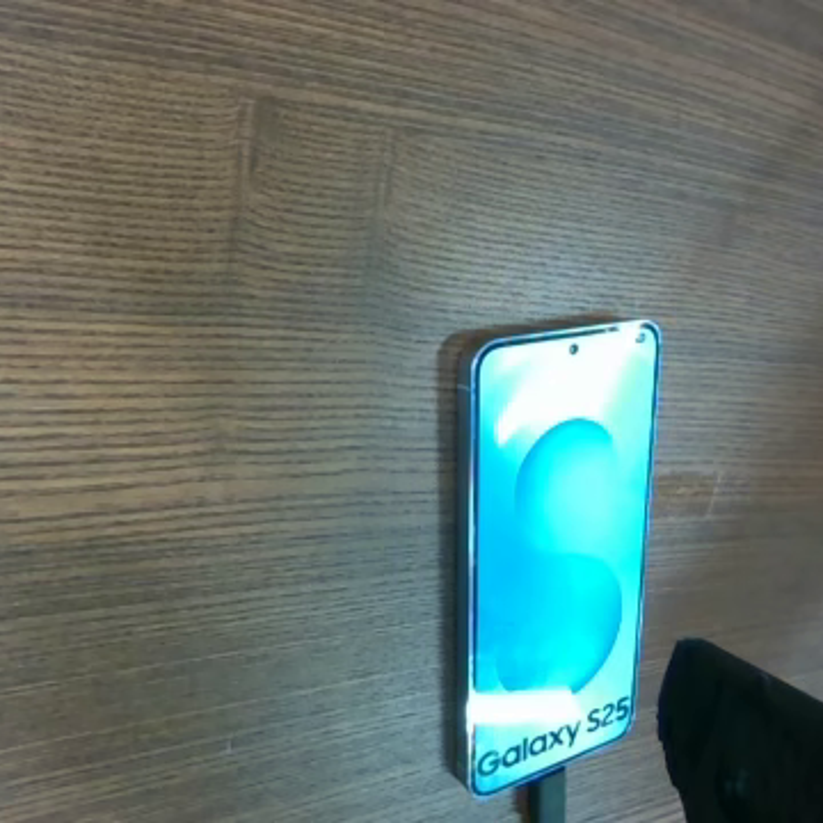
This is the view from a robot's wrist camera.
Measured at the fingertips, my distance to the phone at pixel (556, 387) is 14 cm.
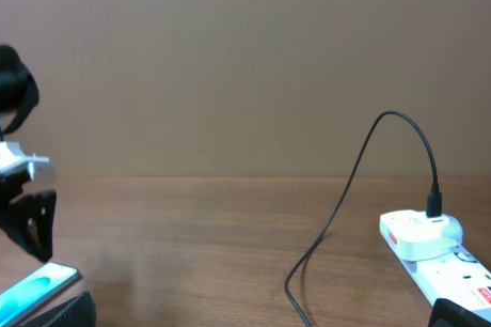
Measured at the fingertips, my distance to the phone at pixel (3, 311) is 44 cm.
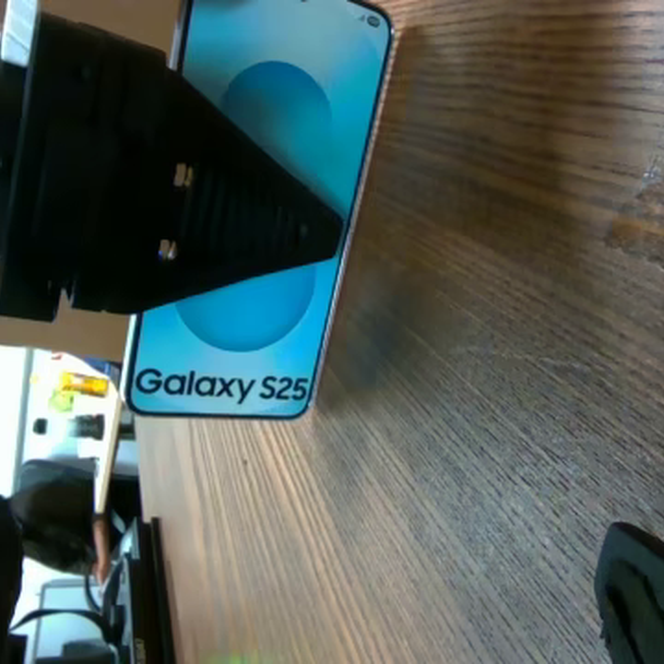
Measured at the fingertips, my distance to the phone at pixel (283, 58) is 15 cm.
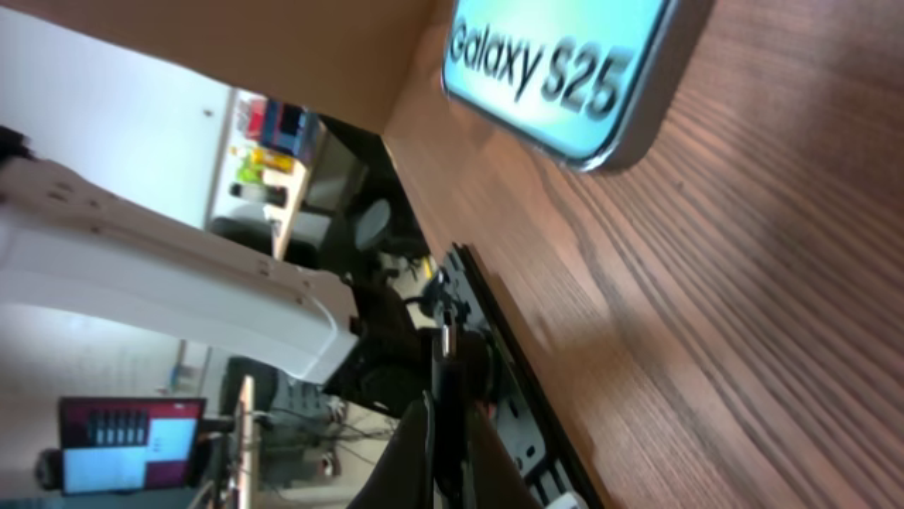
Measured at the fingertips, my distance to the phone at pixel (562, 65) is 7 cm.
